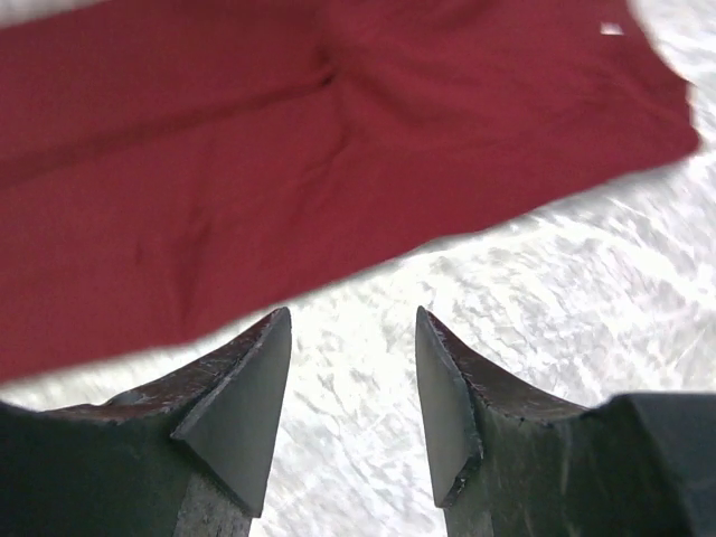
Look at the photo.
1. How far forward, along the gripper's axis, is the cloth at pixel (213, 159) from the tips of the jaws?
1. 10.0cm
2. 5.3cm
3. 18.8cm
3
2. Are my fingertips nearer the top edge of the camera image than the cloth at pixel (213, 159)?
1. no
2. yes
1
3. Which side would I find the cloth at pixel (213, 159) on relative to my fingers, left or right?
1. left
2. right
1
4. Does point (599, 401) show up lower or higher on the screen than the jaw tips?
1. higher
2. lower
2
